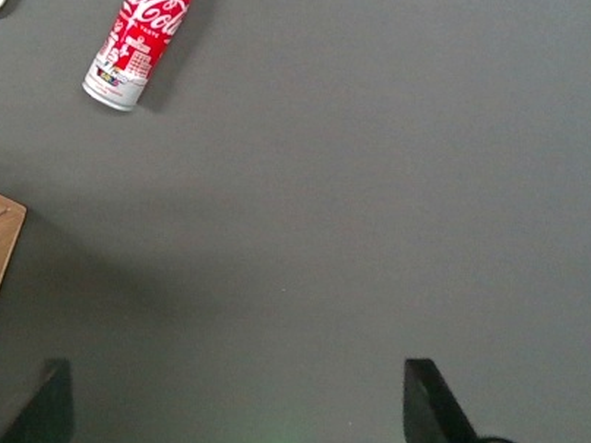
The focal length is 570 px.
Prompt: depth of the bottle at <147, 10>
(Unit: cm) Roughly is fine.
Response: Around 47 cm.

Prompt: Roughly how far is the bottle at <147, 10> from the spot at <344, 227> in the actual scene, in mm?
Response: Just about 283 mm.

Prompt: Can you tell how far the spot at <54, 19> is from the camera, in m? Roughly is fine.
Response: Around 0.52 m.

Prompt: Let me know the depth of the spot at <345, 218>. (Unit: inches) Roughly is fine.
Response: Approximately 23 in.

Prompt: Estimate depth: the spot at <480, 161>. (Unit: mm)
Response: Maybe 559 mm.

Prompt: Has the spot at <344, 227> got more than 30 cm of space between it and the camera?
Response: yep

